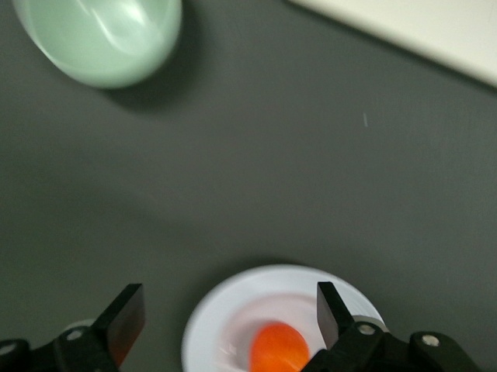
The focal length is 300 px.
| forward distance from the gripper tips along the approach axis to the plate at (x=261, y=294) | 15.1cm |
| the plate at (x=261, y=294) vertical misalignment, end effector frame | down: 6.4cm |
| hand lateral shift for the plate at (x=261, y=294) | right: 2.1cm |
